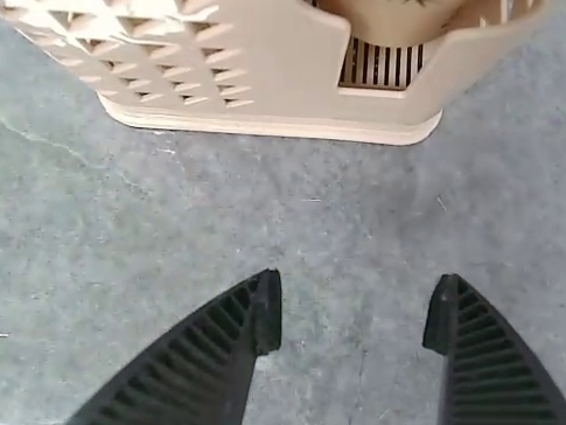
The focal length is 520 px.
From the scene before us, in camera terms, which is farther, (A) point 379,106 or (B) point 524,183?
(B) point 524,183

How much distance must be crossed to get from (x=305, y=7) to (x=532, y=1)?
0.046 metres

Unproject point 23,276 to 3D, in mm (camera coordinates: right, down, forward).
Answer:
(-104, 25, 222)

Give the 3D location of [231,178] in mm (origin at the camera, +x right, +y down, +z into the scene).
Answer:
(-22, -15, 225)

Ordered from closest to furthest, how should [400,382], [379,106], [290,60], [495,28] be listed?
[495,28]
[290,60]
[379,106]
[400,382]

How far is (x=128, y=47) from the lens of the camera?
0.473ft

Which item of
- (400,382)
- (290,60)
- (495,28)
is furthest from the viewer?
(400,382)

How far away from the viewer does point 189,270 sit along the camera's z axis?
0.725 ft

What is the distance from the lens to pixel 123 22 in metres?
0.129

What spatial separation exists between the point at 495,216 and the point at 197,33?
150 millimetres

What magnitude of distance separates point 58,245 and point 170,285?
0.048m

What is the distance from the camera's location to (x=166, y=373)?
9.5cm

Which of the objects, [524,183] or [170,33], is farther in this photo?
[524,183]

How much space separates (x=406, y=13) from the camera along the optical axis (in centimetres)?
12.3

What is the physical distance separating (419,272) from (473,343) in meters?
0.118

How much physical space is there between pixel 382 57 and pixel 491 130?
0.088m

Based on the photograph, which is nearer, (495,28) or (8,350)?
(495,28)

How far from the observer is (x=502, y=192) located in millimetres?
222

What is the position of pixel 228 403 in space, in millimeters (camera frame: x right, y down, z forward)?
(-9, 33, 94)

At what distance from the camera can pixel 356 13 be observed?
12.9 cm

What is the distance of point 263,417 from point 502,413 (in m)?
0.145

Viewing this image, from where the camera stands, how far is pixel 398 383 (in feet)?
0.701

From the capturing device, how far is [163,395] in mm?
91
